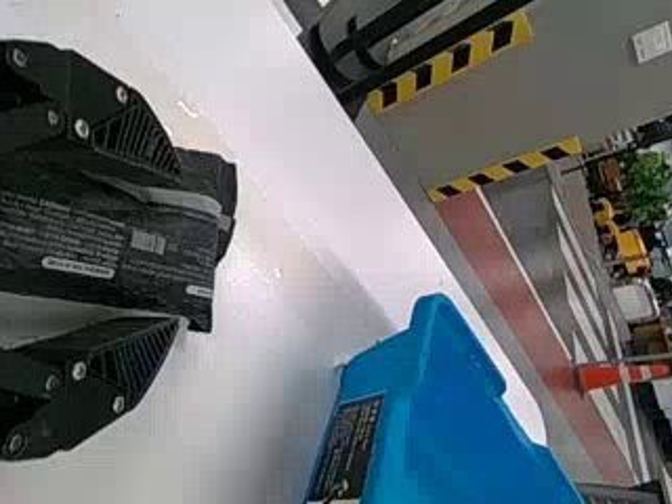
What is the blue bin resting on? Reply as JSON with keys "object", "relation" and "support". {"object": "blue bin", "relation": "on", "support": "white table"}
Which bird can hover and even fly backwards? The hummingbird
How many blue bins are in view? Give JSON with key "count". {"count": 1}
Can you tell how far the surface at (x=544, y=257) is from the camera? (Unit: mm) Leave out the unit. 4401
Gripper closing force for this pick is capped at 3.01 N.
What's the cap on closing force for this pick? The closing force is capped at 3.01 N.
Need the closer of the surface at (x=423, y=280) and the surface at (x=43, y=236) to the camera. surface at (x=43, y=236)
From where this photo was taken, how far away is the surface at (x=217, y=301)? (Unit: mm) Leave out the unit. 242
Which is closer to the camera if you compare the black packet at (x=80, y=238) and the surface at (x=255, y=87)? black packet at (x=80, y=238)
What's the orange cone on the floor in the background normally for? It's normally used to warn people of a hazard or mark off an area.
